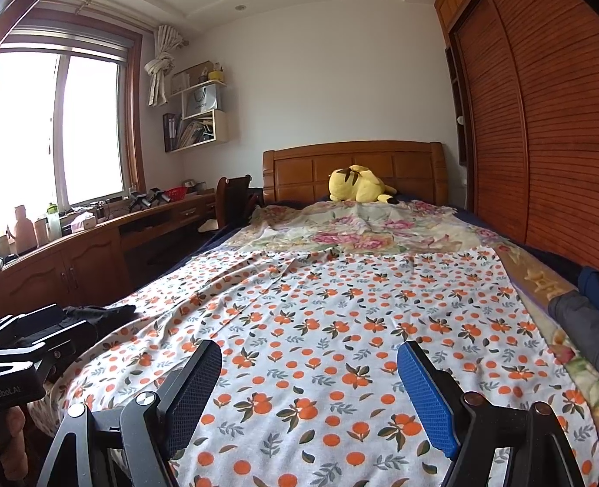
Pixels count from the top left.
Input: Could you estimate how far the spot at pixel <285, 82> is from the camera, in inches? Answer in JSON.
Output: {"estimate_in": 77.4}
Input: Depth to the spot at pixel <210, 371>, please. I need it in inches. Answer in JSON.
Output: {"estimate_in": 3.9}
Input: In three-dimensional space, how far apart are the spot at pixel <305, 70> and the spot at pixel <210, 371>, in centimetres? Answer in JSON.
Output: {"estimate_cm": 235.3}
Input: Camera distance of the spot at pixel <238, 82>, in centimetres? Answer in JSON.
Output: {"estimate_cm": 203.2}
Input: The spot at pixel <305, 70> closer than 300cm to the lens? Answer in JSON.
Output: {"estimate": true}
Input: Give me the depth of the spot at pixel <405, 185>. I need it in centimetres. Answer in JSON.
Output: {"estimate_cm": 187.5}
